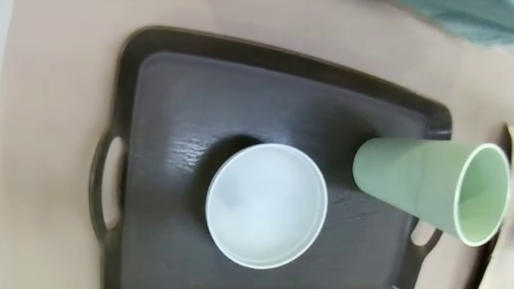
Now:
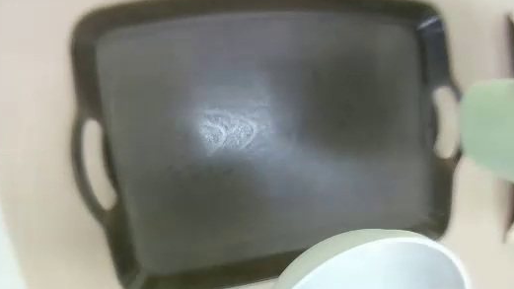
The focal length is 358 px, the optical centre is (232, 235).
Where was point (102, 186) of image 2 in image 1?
[110, 205]
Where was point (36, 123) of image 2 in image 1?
[61, 122]
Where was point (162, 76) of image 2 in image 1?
[198, 113]
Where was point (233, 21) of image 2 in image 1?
[277, 79]
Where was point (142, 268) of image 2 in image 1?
out of view
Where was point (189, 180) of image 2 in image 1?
[194, 220]
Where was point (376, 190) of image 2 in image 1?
[353, 263]
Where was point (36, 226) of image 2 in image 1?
[29, 226]
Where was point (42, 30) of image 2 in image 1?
[95, 27]
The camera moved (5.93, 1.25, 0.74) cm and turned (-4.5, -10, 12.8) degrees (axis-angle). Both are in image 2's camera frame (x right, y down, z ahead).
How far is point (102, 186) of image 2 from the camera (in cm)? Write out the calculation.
In image 1: (110, 205)
Lens distortion: too large to triangulate
Depth: about 32.1 cm
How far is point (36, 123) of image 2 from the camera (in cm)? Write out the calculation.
In image 1: (61, 122)
Lens distortion: too large to triangulate
Depth: about 28.2 cm
